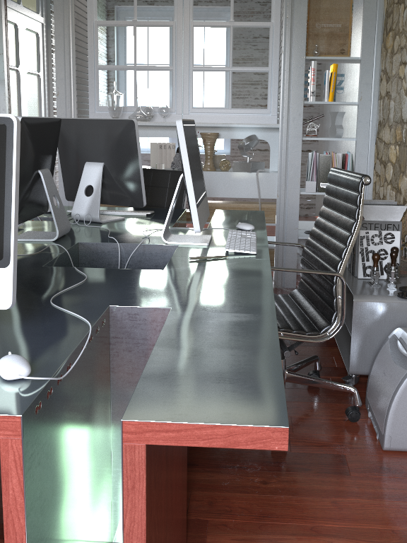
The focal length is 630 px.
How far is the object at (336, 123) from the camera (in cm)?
459.2
